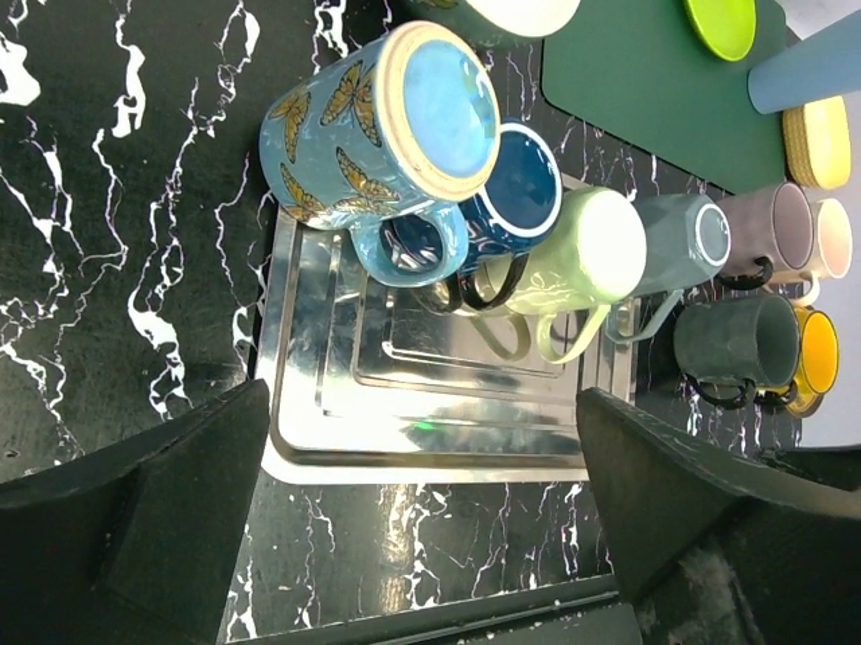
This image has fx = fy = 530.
How far left or right of the fingertips is the pale green mug?
A) right: 4.0 in
B) left: 4.0 in
A)
Along the gripper's pointing direction, how far is the fingertip plane from the pale green mug?
A) 13.0 in
B) 6.7 in
C) 25.1 in
D) 3.4 in
B)
